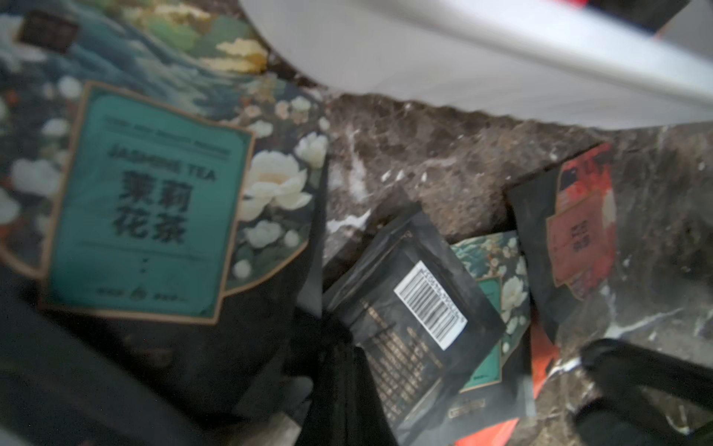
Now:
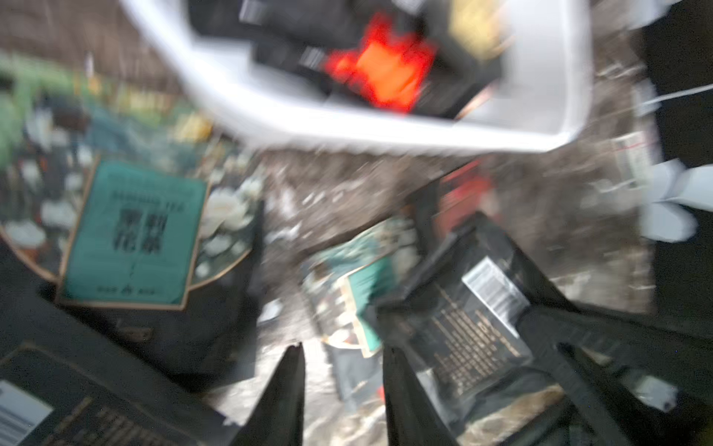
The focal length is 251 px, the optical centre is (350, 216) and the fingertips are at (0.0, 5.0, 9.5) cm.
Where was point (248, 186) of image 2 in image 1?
[308, 147]
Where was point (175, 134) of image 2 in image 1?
[212, 59]
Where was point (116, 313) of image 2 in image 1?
[123, 325]
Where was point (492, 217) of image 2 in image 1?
[610, 228]
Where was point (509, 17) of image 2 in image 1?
out of view
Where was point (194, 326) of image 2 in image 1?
[230, 347]
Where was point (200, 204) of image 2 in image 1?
[240, 171]
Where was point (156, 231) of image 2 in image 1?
[176, 209]
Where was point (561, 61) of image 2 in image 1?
out of view
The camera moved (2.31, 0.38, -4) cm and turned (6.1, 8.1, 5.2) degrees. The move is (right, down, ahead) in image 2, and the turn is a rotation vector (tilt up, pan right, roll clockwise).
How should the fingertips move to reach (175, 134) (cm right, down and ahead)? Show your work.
In image 1: (212, 59)
Lens distortion: small
Without the rotation = (212, 59) rotated by (-6.1, -8.1, -5.2) degrees = (158, 96)
Disparity in y = 96 - 134 = -38 px
Pixels from centre = 96 - 216 = -120 px
Depth = (focal length * move down - pixels from centre * move ahead) / disparity = (251 * 0.38 - (-120) * (-4)) / (-38) = (95.38 - 480) / (-38) = -384.62 / (-38) = 10.1 cm
Right of the camera ≈ -7.1 cm
Down from the camera ≈ -3.1 cm
From the fingertips = (right, down, depth) - fingertips = (-7.1, -3.1, 10.1) - (0.0, 5.0, 9.5) = (-7.1, -8.1, 0.6) cm
Is that point where the fingertips would close? no
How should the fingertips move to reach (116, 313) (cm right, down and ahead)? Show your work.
In image 1: (123, 325)
Lens distortion: small
Without the rotation = (123, 325) rotated by (-6.1, -8.1, -5.2) degrees = (45, 407)
Disparity in y = 407 - 313 = 94 px
Pixels from centre = 407 - 216 = 191 px
Depth = (focal length * move down - pixels from centre * move ahead) / disparity = (251 * 0.38 - 191 * (-4)) / 94 = (95.38 - (-764)) / 94 = 859.38 / 94 = 9.1 cm
Right of the camera ≈ -8.6 cm
Down from the camera ≈ 3.3 cm
From the fingertips = (right, down, depth) - fingertips = (-8.6, 3.3, 9.1) - (0.0, 5.0, 9.5) = (-8.6, -1.7, -0.4) cm
Is that point where the fingertips would close? no
